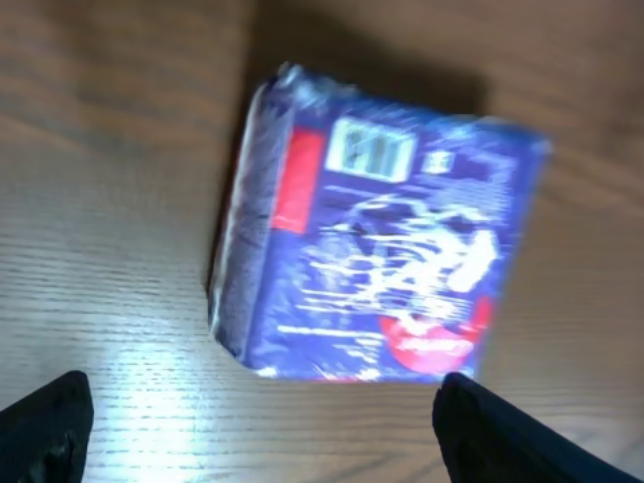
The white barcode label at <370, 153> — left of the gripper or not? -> no
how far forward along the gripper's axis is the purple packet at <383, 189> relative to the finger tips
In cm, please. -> 10.0 centimetres
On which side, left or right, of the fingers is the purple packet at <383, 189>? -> right
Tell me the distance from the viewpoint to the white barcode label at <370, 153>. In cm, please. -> 17.5 centimetres
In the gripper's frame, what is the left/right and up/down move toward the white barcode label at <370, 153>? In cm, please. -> 4.4 centimetres right, then 2.7 centimetres up
